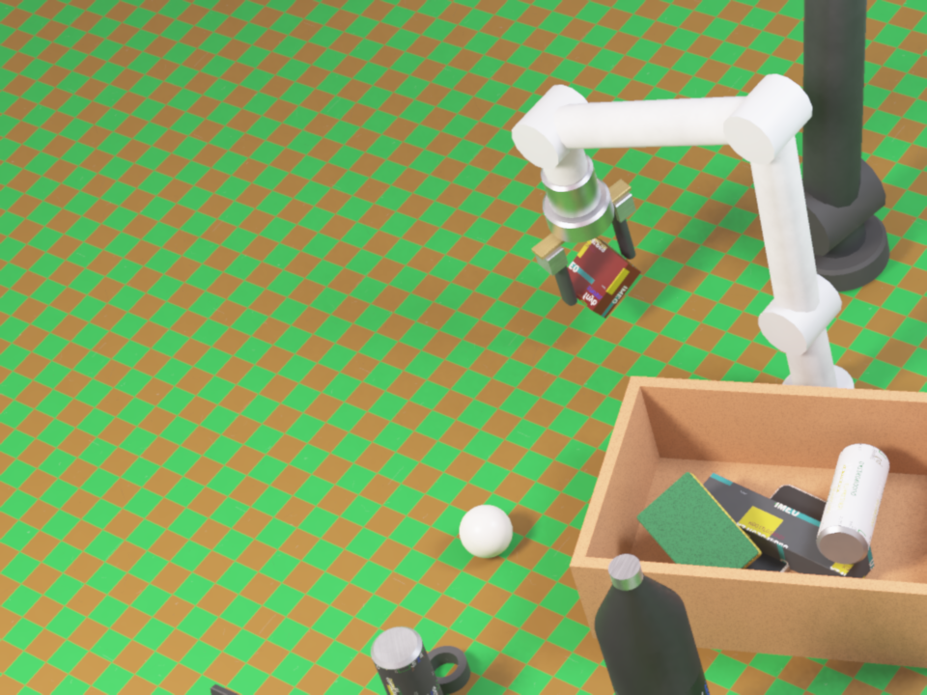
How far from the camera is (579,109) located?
3054mm

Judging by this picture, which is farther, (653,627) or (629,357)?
(629,357)

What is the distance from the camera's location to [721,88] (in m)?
3.605

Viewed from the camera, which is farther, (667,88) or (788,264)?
(667,88)

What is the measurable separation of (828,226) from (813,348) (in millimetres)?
194

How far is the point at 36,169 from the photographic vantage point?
3.804 metres

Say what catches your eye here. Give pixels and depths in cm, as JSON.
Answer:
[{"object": "sponge", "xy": [696, 528], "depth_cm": 303.6}, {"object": "can", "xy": [853, 504], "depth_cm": 299.2}]

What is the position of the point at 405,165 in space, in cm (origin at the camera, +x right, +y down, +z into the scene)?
(-7.2, -22.5, 364.2)

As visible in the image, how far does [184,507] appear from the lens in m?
3.327

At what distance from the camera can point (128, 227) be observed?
3683mm

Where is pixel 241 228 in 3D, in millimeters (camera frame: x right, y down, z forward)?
(-274, -147, 3632)

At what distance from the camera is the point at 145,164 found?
3.760 metres

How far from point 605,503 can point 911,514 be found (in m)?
0.323

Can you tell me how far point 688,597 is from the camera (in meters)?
2.960

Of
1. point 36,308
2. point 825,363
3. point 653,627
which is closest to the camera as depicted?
point 653,627

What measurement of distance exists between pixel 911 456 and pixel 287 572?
0.690 metres

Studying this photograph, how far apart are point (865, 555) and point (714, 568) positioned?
167mm

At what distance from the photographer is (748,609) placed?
116.06 inches
